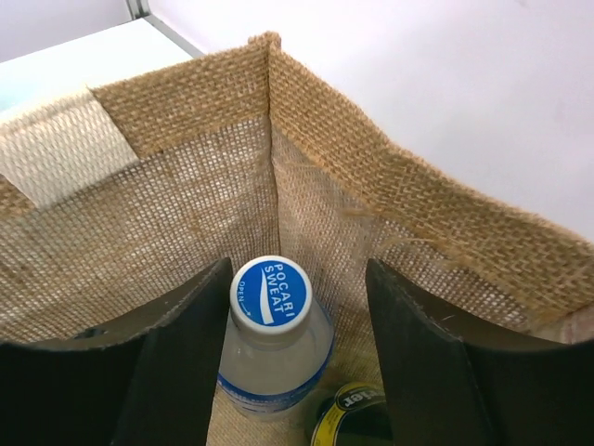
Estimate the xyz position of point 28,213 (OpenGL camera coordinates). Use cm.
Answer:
(-9.2, 0.4, -12.1)

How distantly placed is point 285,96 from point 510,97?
0.229 m

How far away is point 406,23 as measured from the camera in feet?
1.008

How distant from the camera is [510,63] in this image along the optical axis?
0.265 metres

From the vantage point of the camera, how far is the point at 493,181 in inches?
12.99

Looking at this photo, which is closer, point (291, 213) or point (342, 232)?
point (342, 232)

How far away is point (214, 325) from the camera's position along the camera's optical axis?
0.122m

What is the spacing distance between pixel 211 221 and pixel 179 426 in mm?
94

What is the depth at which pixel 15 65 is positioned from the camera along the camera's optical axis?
546mm

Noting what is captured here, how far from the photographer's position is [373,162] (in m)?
0.114

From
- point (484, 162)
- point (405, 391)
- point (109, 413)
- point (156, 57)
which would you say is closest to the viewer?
point (109, 413)

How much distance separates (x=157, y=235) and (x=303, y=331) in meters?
0.076

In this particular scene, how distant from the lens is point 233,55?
124mm

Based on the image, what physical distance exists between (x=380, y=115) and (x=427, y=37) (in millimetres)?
97

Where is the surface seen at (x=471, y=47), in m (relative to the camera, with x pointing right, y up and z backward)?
(0.133, 0.138, -0.279)

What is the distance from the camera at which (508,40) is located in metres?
0.258

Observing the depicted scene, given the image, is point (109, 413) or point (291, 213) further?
point (291, 213)
